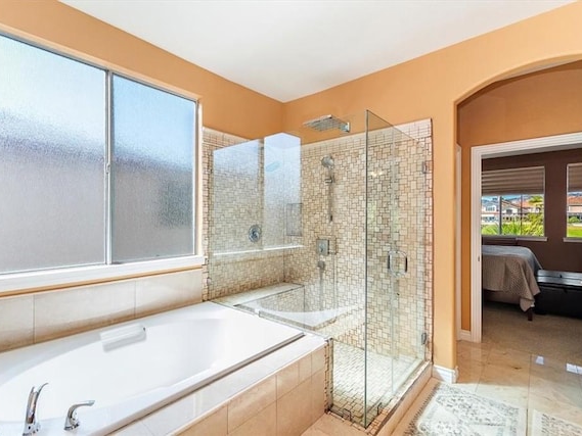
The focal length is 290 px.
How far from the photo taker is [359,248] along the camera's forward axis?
248 centimetres

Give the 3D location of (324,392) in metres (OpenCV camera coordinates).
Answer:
(0.20, 1.04, 1.76)

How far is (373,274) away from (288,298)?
90 cm

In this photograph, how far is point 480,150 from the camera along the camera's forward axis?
9.97 ft

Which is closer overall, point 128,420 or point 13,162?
point 128,420

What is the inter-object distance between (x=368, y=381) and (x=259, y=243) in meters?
1.65

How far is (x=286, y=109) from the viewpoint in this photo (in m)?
3.40

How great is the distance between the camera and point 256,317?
2.24m

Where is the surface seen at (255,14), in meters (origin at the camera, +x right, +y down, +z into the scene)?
(-0.24, -1.34, 1.93)

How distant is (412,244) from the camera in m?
2.40

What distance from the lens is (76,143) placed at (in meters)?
1.93

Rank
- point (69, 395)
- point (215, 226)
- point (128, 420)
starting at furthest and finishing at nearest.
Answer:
point (215, 226) > point (69, 395) > point (128, 420)

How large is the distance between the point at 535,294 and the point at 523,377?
174 cm

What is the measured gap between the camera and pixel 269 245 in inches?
123

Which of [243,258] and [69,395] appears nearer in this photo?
[69,395]

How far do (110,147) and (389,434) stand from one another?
2.58m

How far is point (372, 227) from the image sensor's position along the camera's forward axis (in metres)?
2.19

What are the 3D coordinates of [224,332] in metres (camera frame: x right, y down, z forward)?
(-0.50, 0.85, 2.17)

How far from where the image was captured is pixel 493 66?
213cm

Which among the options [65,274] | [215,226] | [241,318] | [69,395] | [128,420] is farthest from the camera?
[215,226]

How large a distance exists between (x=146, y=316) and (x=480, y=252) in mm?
3152

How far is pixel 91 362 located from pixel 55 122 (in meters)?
1.51

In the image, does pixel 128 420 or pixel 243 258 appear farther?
pixel 243 258
